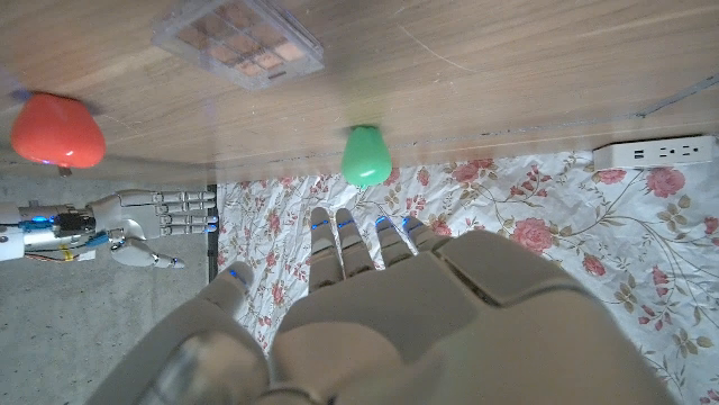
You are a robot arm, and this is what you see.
Imagine wiping the image blank with a sideways stroke beginning at the left border. Does the white power strip vanish ahead of the centre point? Return JSON.
Answer: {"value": "no"}
If the image were rotated 180 degrees, which side would the white power strip be on, right or left? Return JSON.
Answer: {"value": "left"}
If the arm drove the camera straight at either of the red ball at (56, 134) or the white power strip at the same speed, which would leave less time to stop before impact? Return JSON.
Answer: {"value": "the red ball"}
Looking at a see-through print of this image from the printed side, is the green ball at (365, 158) to the left or right of the red ball at (56, 134)? Return JSON.
Answer: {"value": "right"}
Starting from the centre of the picture, which direction leads toward the red ball at (56, 134), left or right? Return JSON.
Answer: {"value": "left"}
